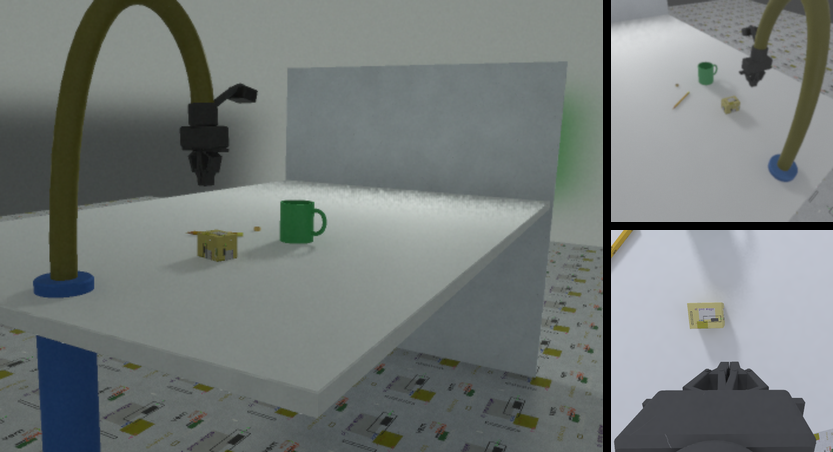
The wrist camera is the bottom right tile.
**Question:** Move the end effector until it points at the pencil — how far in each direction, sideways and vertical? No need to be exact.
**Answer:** Left 234 mm, then up 182 mm.

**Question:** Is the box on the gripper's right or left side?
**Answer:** Left.

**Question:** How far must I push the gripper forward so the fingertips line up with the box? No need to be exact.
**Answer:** 105 mm.

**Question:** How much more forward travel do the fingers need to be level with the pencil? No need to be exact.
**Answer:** 145 mm.

